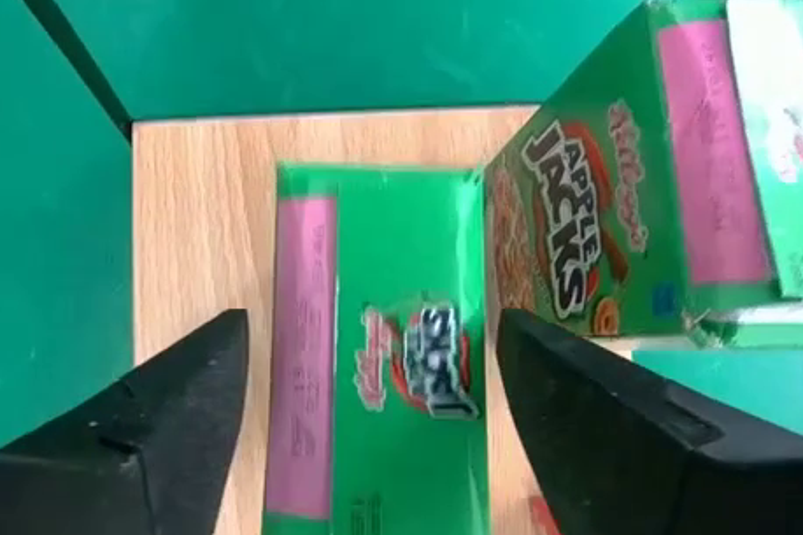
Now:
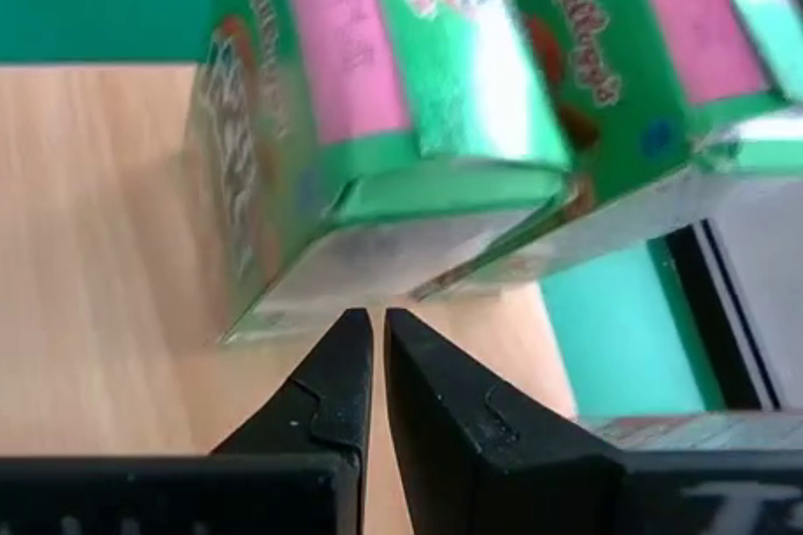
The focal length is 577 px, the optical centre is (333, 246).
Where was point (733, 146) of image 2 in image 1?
[729, 327]
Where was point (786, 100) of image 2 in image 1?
[782, 298]
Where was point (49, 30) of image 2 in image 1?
[209, 67]
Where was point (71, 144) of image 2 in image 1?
[212, 190]
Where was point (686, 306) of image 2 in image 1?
out of view
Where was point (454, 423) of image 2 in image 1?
on the gripper
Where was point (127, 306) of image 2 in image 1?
hidden
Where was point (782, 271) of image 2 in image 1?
out of view
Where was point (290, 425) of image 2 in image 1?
on the gripper
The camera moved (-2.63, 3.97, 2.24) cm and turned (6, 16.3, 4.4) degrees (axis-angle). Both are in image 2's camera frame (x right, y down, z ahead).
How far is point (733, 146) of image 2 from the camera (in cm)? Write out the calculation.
Same point in image 1: (729, 327)
Lens distortion: small
With the camera's turn undone = (729, 327) rotated by (-6, -16.3, -4.4) degrees = (533, 353)
Parallax in y = 353 − 146 = 207 px
Pixels from centre = 353 − 246 = 107 px
Depth = (focal length × move down − pixels from centre × move ahead) / parallax = (577 × 3.97 − 107 × 2.24) / 207 = (2290.69 − 239.68) / 207 = 2051.01 / 207 = 9.9 cm
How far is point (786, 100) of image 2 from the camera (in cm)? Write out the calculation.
Same point in image 1: (782, 298)
Lens distortion: small
With the camera's turn undone = (782, 298) rotated by (-6, -16.3, -4.4) degrees = (569, 323)
Parallax in y = 323 − 100 = 223 px
Pixels from centre = 323 − 246 = 77 px
Depth = (focal length × move down − pixels from centre × move ahead) / parallax = (577 × 3.97 − 77 × 2.24) / 223 = (2290.69 − 172.48) / 223 = 2118.21 / 223 = 9.5 cm
